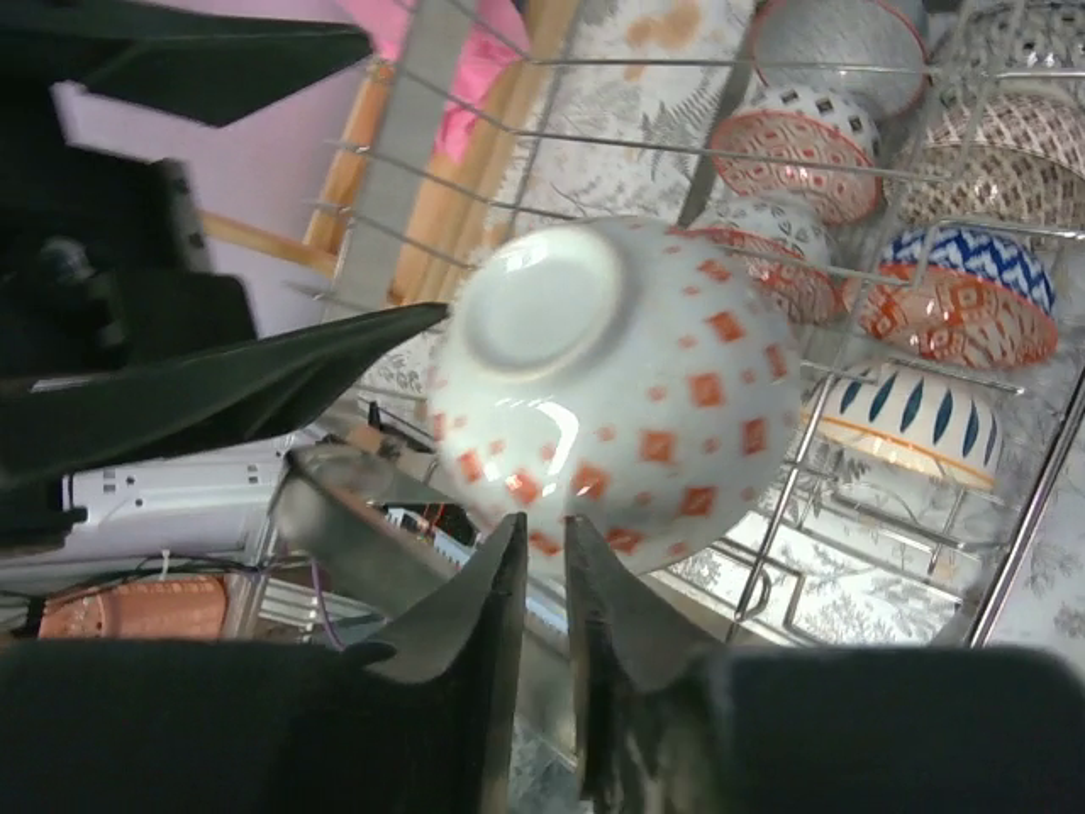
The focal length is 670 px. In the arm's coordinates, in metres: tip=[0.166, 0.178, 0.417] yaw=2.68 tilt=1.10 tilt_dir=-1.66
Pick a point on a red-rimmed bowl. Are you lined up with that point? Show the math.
Red-rimmed bowl: at (977, 312)
Where the gripper would land if lowered vertically: (883, 485)
Error right in the picture ≈ 0.070 m
Error up in the picture ≈ 0.099 m
Picture right, in the arm's axes = (cos(yaw), sin(yaw)) = (cos(2.68), sin(2.68)) = (-0.895, 0.445)
Picture up, in the arm's axes = (-sin(yaw), cos(yaw)) = (-0.445, -0.895)
Move = error right × picture right + error up × picture up = 0.070 × (-0.895, 0.445) + 0.099 × (-0.445, -0.895) = (-0.107, -0.057) m
New position = tip + move = (0.166, 0.178) + (-0.107, -0.057) = (0.059, 0.121) m
Length of the move = √((-0.107)² + (-0.057)²) = 0.121 m
Lined up (within 0.02 m)? 0.121 ≥ 0.02, so no
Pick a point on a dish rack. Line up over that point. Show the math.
Dish rack: at (958, 572)
Where the gripper would land if lowered vertically: (883, 485)
Error right in the picture ≈ 0.045 m
Error up in the picture ≈ -0.059 m
Picture right, in the arm's axes = (cos(yaw), sin(yaw)) = (cos(2.68), sin(2.68)) = (-0.895, 0.445)
Picture up, in the arm's axes = (-sin(yaw), cos(yaw)) = (-0.445, -0.895)
Move = error right × picture right + error up × picture up = 0.045 × (-0.895, 0.445) + (-0.059) × (-0.445, -0.895) = (-0.014, 0.073) m
New position = tip + move = (0.166, 0.178) + (-0.014, 0.073) = (0.152, 0.251) m
Length of the move = √((-0.014)² + 0.073²) = 0.074 m
Lined up to begin with (within 0.02 m)? 0.074 ≥ 0.02, so no
